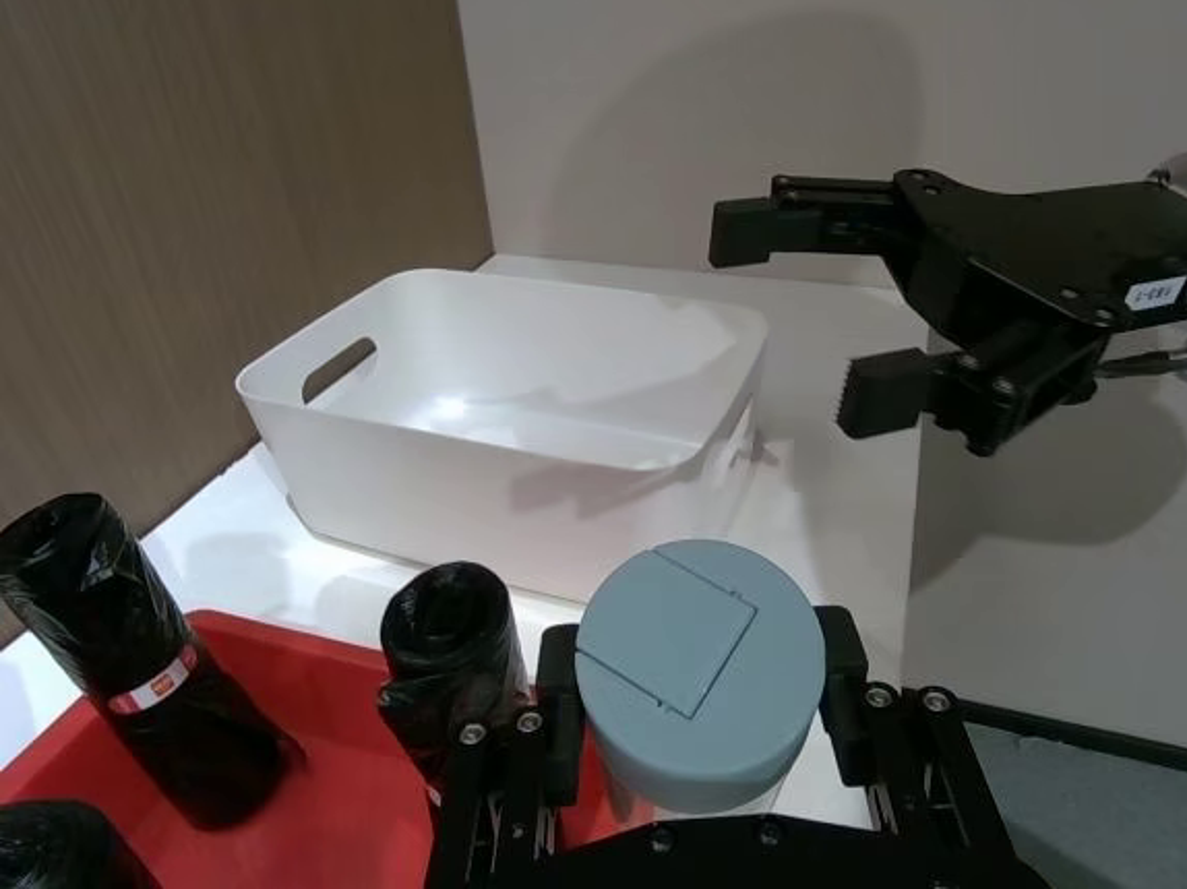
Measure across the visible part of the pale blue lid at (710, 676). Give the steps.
True span ≈ 4.9 cm
Opposite edges: (577, 676), (824, 676)
Span in pixels = 824 − 577 = 247 px
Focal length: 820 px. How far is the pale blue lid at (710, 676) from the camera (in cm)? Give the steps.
Depth = focal length × true span ÷ span in pixels = 820 × 4.9 ÷ 247 = 16.3 cm
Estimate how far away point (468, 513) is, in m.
0.46
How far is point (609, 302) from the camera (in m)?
0.59
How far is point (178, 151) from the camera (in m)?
0.54
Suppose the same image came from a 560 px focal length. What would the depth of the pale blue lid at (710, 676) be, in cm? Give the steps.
Depth = focal length × true span ÷ span in pixels = 560 × 4.9 ÷ 247 = 11.1 cm
